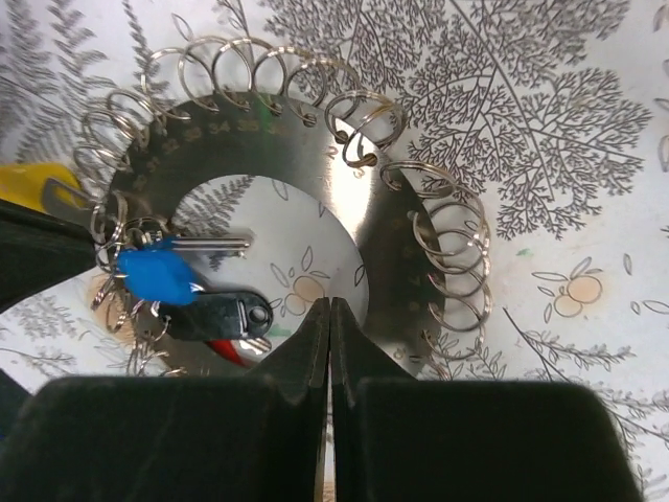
Along the camera's viewing axis, the surface at (x=65, y=263) is 15.2 centimetres out.
The depth of the surface at (x=629, y=189) is 11.5 centimetres.
When the surface at (x=86, y=119) and the surface at (x=534, y=190) are compared by distance to the camera, the closer is the surface at (x=534, y=190).
The surface at (x=448, y=70) lies at roughly 11.6 centimetres from the camera.
The estimated depth of the surface at (x=42, y=280) from the camera is 15.0 centimetres.
From the lens, the surface at (x=61, y=238) is about 14.8 centimetres away.
Going straight from the surface at (x=86, y=119) to the surface at (x=61, y=238) covers 4.7 centimetres.
